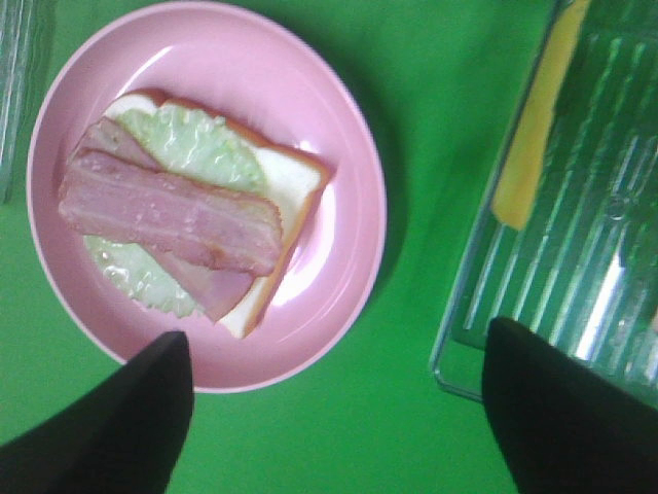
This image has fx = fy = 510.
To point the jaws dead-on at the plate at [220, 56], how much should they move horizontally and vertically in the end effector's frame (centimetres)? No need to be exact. 6 centimetres to the left, then 6 centimetres up
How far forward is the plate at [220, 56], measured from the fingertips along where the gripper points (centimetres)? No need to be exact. 20 centimetres
